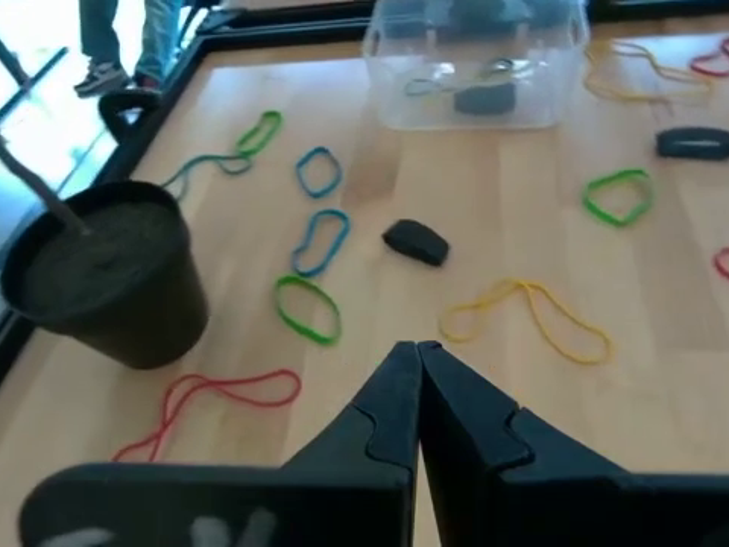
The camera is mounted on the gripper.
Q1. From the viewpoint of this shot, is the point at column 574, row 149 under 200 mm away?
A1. no

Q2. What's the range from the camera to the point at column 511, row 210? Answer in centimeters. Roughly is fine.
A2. 41 cm from the camera.

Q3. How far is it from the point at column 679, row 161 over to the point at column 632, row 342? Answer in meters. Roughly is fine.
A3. Around 0.19 m, point to point.

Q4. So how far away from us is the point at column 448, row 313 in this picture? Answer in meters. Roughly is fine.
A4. It's roughly 0.36 m from the lens.

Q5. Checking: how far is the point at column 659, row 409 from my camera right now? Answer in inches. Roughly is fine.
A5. 12 in or so.

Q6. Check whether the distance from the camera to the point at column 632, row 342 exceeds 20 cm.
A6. yes

